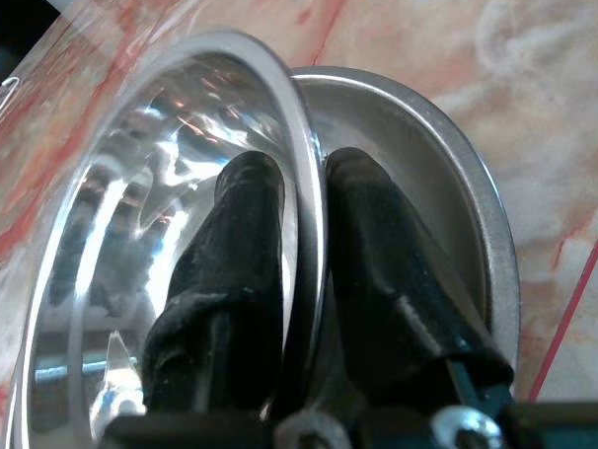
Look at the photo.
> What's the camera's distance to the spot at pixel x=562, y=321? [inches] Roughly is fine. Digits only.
4
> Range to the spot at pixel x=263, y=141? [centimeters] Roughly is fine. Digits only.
12
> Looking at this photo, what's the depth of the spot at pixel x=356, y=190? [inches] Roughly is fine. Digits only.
3
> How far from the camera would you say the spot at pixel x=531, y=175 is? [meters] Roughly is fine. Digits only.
0.12
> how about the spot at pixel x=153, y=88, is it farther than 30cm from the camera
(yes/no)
No
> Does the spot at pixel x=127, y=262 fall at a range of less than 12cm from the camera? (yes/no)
No
